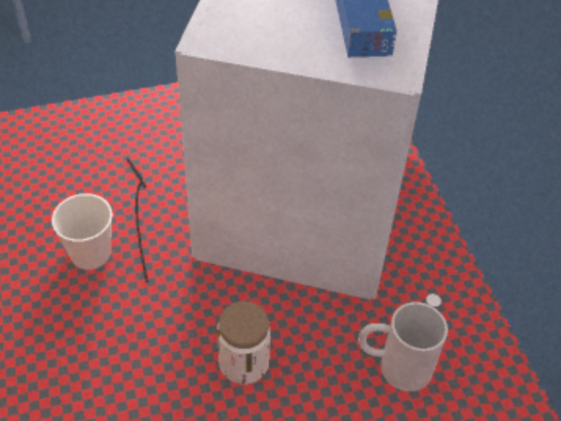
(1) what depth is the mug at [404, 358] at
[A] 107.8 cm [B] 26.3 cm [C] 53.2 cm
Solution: A
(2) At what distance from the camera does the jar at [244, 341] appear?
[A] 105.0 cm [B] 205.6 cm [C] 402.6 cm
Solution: A
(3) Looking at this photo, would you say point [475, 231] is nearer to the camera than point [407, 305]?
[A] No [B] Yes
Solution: A
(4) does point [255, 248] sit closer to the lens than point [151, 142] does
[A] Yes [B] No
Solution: A
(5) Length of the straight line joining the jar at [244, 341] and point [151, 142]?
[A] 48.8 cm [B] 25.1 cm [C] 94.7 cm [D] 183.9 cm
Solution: A
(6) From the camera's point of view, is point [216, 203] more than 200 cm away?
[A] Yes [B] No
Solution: B
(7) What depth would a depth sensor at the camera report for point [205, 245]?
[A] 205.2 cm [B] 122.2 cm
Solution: B
